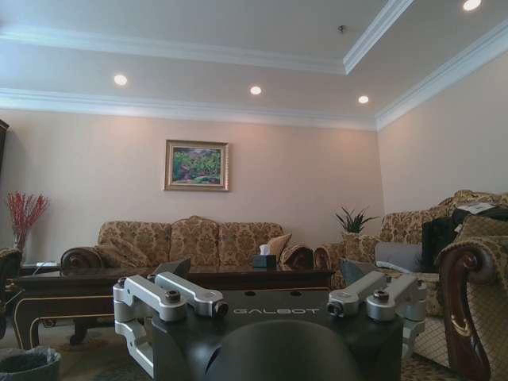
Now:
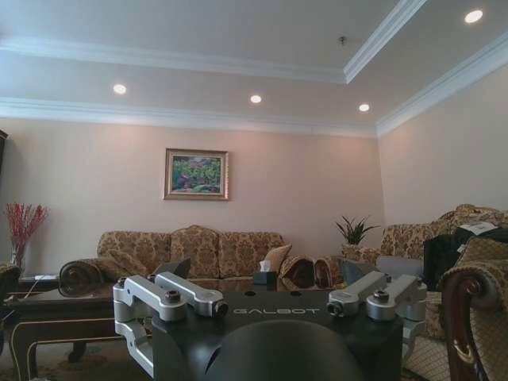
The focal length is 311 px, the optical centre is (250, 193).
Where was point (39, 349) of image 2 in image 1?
[42, 332]
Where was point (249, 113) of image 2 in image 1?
[249, 104]
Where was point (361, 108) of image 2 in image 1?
[361, 100]
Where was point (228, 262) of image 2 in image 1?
[229, 251]
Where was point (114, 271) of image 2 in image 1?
[115, 258]
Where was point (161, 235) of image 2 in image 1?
[161, 225]
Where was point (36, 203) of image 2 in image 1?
[37, 193]
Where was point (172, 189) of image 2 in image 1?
[173, 180]
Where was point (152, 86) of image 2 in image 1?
[152, 77]
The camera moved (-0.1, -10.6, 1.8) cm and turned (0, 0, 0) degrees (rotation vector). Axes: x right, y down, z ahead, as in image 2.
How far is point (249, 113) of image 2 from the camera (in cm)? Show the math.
Same point in image 1: (249, 104)
Lens distortion: small
With the camera's turn undone = (249, 104) rotated by (0, 0, 0) degrees = (249, 104)
Disparity in y = 104 − 113 = -9 px, too small to triangulate
Depth by eye ≈ 401.7 cm
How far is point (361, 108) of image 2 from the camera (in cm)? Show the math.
Same point in image 1: (361, 100)
Lens distortion: small
With the camera's turn undone = (361, 100) rotated by (0, 0, 0) degrees = (361, 100)
Disparity in y = 100 − 108 = -8 px, too small to triangulate
Depth by eye ≈ 393.2 cm
